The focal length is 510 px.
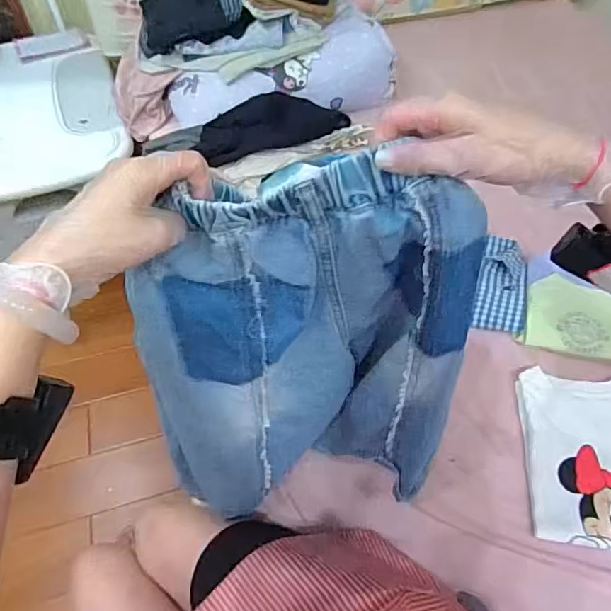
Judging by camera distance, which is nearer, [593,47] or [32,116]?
[32,116]

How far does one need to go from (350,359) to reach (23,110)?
50.73 inches

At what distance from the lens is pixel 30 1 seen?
158.9 centimetres

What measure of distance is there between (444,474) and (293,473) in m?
0.222

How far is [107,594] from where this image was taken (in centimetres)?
65.0

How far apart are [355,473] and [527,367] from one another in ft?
1.091

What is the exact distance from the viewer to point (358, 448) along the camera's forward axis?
671mm

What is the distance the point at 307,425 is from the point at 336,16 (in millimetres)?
1028

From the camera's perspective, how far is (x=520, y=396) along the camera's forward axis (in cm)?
80.5

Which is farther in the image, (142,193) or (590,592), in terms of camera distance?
(590,592)

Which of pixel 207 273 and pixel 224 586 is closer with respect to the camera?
pixel 207 273

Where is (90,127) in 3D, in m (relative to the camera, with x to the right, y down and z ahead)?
(-0.567, -0.471, 1.336)

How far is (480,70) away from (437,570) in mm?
1281

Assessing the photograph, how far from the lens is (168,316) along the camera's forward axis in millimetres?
432

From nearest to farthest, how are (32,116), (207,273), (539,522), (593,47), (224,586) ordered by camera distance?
1. (207,273)
2. (224,586)
3. (539,522)
4. (32,116)
5. (593,47)

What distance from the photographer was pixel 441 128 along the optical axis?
0.328 m

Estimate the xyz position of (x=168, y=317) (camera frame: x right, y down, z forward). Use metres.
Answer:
(-0.116, 0.010, 0.432)

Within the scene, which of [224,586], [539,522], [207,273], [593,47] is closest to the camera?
[207,273]

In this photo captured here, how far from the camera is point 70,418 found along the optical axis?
130.0 cm

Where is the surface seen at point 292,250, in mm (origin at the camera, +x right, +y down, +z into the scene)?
(-10, -44, 405)

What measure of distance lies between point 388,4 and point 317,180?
148.1 centimetres

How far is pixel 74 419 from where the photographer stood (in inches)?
51.40

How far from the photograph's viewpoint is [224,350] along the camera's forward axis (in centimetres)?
46.2
